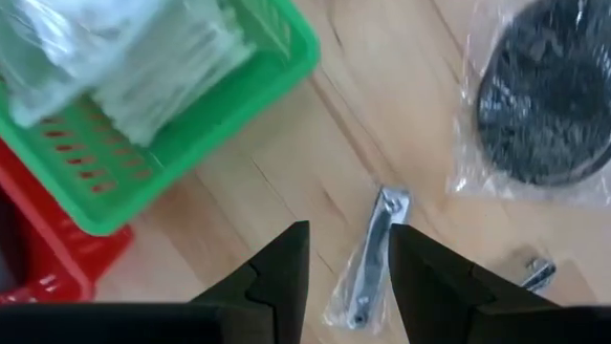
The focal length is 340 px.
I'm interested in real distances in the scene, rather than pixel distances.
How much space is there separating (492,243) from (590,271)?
2.16 inches

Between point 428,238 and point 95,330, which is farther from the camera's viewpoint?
point 428,238

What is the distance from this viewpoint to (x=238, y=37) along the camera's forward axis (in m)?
0.15

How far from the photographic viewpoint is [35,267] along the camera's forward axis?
0.19 meters

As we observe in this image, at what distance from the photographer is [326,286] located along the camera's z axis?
186 mm

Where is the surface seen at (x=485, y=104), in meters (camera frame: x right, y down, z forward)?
(0.089, -0.033, 0.165)

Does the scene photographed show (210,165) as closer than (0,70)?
No

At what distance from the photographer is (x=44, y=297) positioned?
18.6 centimetres

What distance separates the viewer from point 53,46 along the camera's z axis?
12.5cm

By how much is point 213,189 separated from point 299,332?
11.4cm

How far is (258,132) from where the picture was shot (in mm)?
179

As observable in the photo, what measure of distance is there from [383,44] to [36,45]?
145mm

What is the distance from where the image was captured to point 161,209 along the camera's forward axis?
18.8 centimetres

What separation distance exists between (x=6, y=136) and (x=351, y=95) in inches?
5.67

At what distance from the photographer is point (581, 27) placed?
0.15 metres

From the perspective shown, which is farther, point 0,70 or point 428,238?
point 0,70

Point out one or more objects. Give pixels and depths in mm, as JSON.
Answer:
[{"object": "bagged silver clipper", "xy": [371, 254], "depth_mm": 179}]

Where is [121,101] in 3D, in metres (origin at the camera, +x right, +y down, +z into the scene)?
(-0.086, -0.033, 0.161)
